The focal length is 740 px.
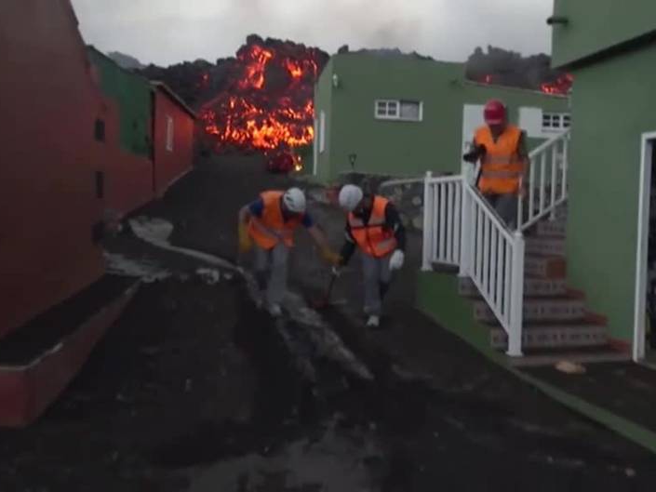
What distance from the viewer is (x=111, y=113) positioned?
1388cm

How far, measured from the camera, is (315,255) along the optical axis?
11.6 m

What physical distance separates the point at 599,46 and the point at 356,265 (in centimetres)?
486

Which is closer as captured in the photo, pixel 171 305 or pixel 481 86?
pixel 171 305

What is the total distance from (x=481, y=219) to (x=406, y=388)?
2024 mm

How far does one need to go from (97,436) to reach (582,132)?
18.3ft

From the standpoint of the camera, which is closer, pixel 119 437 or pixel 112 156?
pixel 119 437

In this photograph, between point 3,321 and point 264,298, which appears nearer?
point 3,321

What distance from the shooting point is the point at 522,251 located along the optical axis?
21.1ft

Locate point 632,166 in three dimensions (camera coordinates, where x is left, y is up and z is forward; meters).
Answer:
(-2.83, 0.74, 6.78)

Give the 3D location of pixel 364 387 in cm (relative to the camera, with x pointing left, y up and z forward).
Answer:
(-29, -114, 599)

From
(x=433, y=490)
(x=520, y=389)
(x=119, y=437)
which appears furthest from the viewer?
(x=520, y=389)

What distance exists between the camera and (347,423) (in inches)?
203

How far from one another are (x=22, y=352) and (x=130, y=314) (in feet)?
7.92

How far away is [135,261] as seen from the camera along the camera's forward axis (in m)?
10.4

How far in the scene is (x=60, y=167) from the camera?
273 inches

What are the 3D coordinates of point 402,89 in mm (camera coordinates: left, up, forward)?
(-1989, 4173, 19755)

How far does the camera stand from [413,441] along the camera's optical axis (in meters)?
4.81

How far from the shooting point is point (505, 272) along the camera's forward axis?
6.62 metres

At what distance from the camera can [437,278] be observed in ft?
26.5

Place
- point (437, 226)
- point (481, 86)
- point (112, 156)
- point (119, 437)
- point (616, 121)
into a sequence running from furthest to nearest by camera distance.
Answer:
point (481, 86) → point (112, 156) → point (437, 226) → point (616, 121) → point (119, 437)

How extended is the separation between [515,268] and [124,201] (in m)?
10.7

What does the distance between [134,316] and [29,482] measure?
3.56 meters
